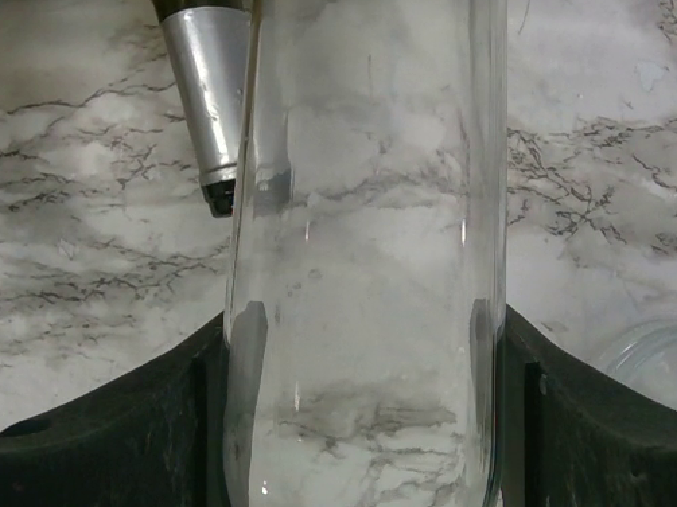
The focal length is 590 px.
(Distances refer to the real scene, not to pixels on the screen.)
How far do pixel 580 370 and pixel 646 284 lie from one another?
0.220 metres

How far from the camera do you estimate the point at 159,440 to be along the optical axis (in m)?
0.084

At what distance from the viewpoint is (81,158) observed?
293 millimetres

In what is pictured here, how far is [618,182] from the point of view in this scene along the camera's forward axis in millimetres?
279

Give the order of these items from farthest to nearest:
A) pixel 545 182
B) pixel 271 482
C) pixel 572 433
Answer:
pixel 545 182, pixel 271 482, pixel 572 433

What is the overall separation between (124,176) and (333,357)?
20.9 cm

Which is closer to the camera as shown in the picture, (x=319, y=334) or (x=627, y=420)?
(x=627, y=420)

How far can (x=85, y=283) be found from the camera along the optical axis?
0.299m

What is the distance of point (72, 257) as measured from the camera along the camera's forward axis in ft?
0.977

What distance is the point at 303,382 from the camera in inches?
4.70

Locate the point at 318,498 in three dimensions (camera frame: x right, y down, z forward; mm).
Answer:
(-4, 48, 117)

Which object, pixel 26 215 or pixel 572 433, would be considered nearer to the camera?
pixel 572 433

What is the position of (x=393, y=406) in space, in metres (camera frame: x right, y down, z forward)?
(0.011, 0.031, 0.119)

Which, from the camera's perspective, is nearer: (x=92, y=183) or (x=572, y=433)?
(x=572, y=433)

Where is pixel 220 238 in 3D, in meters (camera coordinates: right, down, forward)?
(-0.057, -0.007, 0.293)

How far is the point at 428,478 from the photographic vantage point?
119mm

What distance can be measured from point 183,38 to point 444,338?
13.9cm

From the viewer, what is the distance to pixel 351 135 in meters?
0.124

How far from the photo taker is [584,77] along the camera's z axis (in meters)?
0.275

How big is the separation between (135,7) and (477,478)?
0.265 m

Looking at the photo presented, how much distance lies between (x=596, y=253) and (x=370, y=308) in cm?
20.4

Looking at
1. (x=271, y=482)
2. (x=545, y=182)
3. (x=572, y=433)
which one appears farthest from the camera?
(x=545, y=182)

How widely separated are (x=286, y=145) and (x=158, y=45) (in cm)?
19.4
